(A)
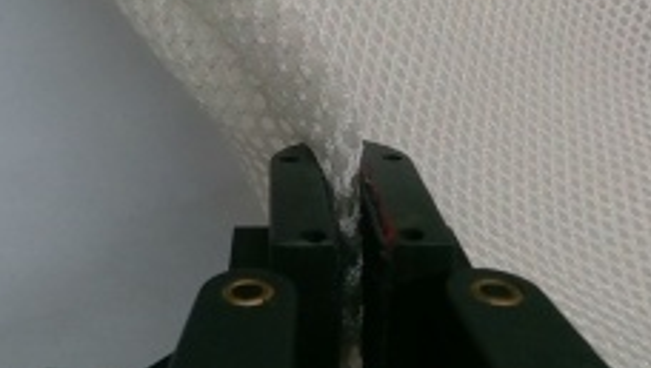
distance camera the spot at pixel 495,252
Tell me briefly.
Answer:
The spot at pixel 495,252 sits about 0.156 m away.
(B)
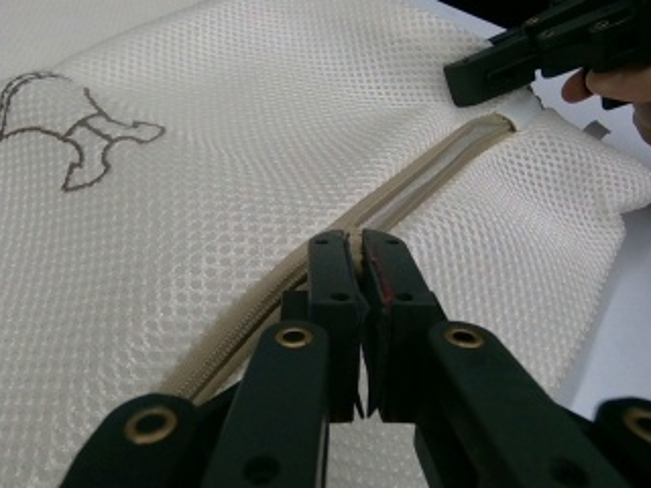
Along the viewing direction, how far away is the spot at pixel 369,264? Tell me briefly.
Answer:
Estimated at 0.097 m.
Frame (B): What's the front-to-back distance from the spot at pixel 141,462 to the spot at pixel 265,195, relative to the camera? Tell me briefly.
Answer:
Close to 0.128 m.
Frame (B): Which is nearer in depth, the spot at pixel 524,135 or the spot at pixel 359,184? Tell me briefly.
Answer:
The spot at pixel 359,184 is the nearer one.
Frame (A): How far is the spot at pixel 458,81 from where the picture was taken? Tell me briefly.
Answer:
The camera is 0.172 m from the spot at pixel 458,81.
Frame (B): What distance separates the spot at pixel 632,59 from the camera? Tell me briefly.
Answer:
Maybe 0.203 m.
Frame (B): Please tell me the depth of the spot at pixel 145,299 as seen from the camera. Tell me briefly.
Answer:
I'd estimate 0.148 m.
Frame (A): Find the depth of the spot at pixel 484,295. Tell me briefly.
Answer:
Roughly 0.075 m from the viewpoint.
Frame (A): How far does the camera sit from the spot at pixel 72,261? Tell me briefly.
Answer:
0.138 m.
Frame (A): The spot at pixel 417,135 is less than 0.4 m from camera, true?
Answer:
yes
